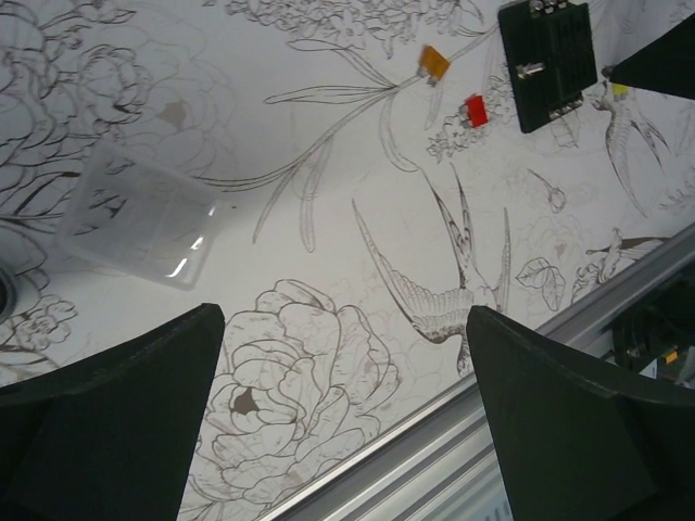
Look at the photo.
Measured across, the orange fuse at (434, 64) comes to 0.7 inches.
The estimated depth of the red fuse at (475, 112) from the camera is 11.2 inches.
The range from the camera to the orange fuse at (434, 64) is 10.3 inches.
